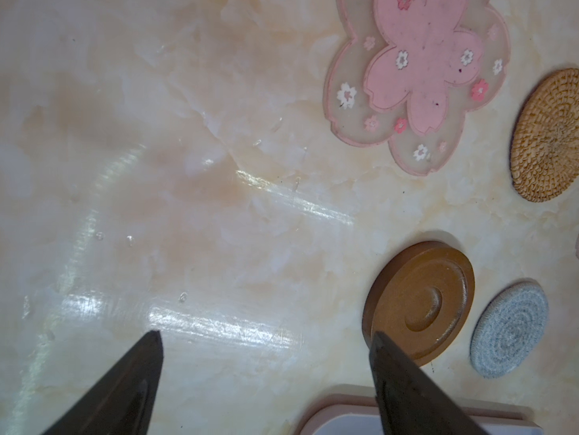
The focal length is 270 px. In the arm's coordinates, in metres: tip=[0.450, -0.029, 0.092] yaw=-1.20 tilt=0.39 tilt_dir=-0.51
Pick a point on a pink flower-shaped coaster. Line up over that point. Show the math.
Pink flower-shaped coaster: pixel (418, 68)
Spot straight below the gripper: (225, 249)
Offset right in the picture ≈ 0.134 m
Offset up in the picture ≈ 0.107 m
Picture right, in the arm's axes = (cos(yaw), sin(yaw)) = (cos(-1.20), sin(-1.20)) = (0.362, -0.932)
Picture up, in the arm's axes = (-sin(yaw), cos(yaw)) = (0.932, 0.362)
Move = offset right × picture right + offset up × picture up = 0.134 × (0.362, -0.932) + 0.107 × (0.932, 0.362) = (0.148, -0.086) m
Target = tip + move = (0.450, -0.029) + (0.148, -0.086) = (0.598, -0.115) m
Length of the move = √(0.148² + (-0.086)²) = 0.171 m
Lined up before moving (within 0.02 m)? 0.171 ≥ 0.02, so no
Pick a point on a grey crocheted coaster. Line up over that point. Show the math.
Grey crocheted coaster: pixel (510, 326)
Spot straight below the gripper: (225, 249)
Offset right in the picture ≈ 0.294 m
Offset up in the picture ≈ -0.121 m
Picture right, in the arm's axes = (cos(yaw), sin(yaw)) = (cos(-1.20), sin(-1.20)) = (0.362, -0.932)
Picture up, in the arm's axes = (-sin(yaw), cos(yaw)) = (0.932, 0.362)
Move = offset right × picture right + offset up × picture up = 0.294 × (0.362, -0.932) + (-0.121) × (0.932, 0.362) = (-0.006, -0.318) m
Target = tip + move = (0.450, -0.029) + (-0.006, -0.318) = (0.444, -0.347) m
Length of the move = √((-0.006)² + (-0.318)²) = 0.318 m
Lined up before moving (within 0.02 m)? 0.318 ≥ 0.02, so no
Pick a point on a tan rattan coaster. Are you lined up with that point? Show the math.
Tan rattan coaster: pixel (555, 131)
Spot straight below the gripper: (225, 249)
Offset right in the picture ≈ 0.291 m
Offset up in the picture ≈ 0.066 m
Picture right, in the arm's axes = (cos(yaw), sin(yaw)) = (cos(-1.20), sin(-1.20)) = (0.362, -0.932)
Picture up, in the arm's axes = (-sin(yaw), cos(yaw)) = (0.932, 0.362)
Move = offset right × picture right + offset up × picture up = 0.291 × (0.362, -0.932) + 0.066 × (0.932, 0.362) = (0.167, -0.247) m
Target = tip + move = (0.450, -0.029) + (0.167, -0.247) = (0.617, -0.276) m
Length of the move = √(0.167² + (-0.247)²) = 0.298 m
Lined up (within 0.02 m)? 0.298 ≥ 0.02, so no
